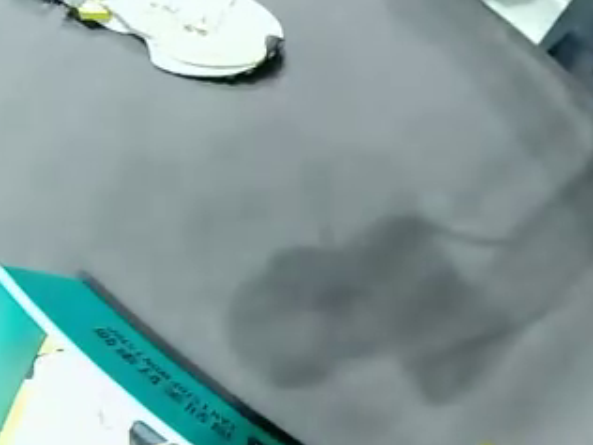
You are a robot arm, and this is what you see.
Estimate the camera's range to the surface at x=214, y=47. ~374 mm.
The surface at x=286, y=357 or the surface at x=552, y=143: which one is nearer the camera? The surface at x=286, y=357.
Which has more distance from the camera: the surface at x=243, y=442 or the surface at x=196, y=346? The surface at x=196, y=346.
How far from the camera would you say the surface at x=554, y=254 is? ~402 mm.
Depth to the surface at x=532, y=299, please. ~389 mm.
